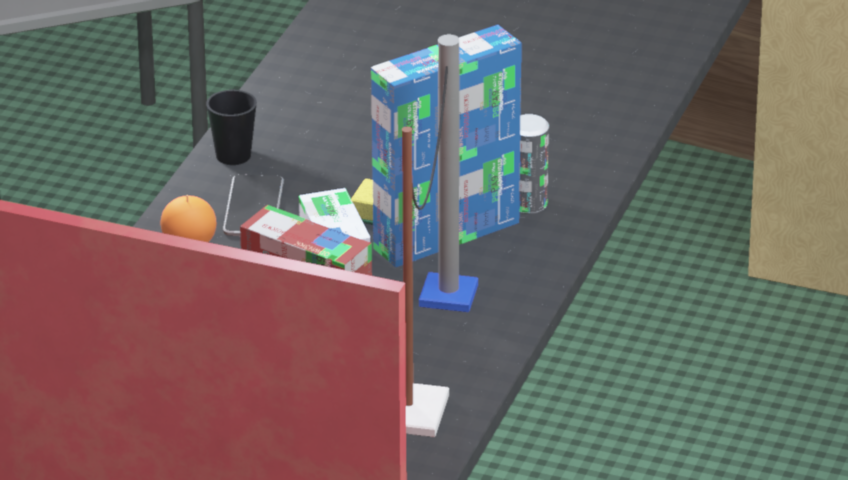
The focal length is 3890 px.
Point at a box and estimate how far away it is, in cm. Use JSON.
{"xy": [478, 142], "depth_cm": 524.8}
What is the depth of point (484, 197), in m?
5.304
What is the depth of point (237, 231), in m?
5.335
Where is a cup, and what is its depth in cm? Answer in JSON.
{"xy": [232, 125], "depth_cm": 544.3}
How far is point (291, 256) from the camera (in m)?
4.951
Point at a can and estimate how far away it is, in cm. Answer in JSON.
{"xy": [533, 164], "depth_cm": 533.4}
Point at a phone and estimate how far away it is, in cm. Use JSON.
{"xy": [250, 199], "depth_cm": 540.1}
